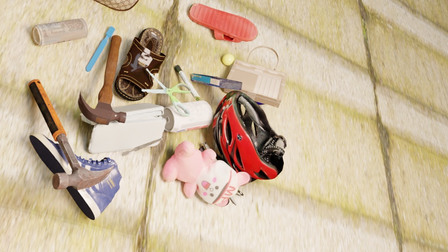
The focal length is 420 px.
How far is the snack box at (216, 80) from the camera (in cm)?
123.1
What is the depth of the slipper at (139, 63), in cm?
116.4
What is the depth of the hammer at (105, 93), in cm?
106.0
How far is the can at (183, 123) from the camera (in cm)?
116.2
